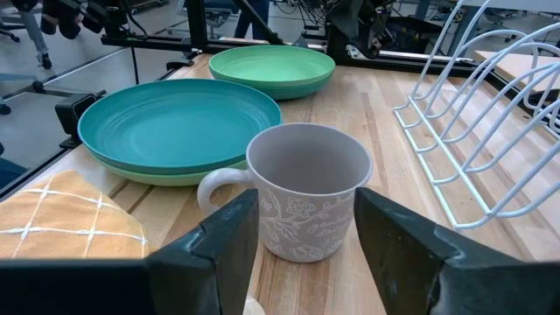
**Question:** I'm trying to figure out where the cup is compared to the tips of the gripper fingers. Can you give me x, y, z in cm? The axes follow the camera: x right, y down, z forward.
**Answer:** (2.2, -1.0, 19.0)

